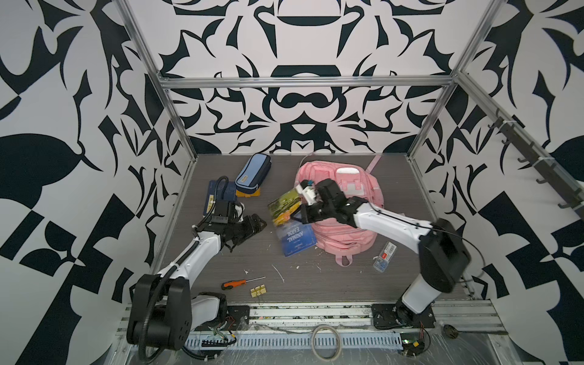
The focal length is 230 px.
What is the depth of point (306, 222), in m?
0.739
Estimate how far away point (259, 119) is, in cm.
112.3
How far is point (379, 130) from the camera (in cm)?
118.2
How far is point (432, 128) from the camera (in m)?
1.119
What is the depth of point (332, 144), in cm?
124.8
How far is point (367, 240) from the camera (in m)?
0.865
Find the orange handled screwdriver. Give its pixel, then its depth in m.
(226, 285), 0.803 m
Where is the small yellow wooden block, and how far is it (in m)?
(255, 291), 0.786 m
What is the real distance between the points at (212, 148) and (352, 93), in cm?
76.7
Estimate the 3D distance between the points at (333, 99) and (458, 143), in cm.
54.9
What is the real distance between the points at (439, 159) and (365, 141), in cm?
35.3
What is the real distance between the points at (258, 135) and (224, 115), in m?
0.191
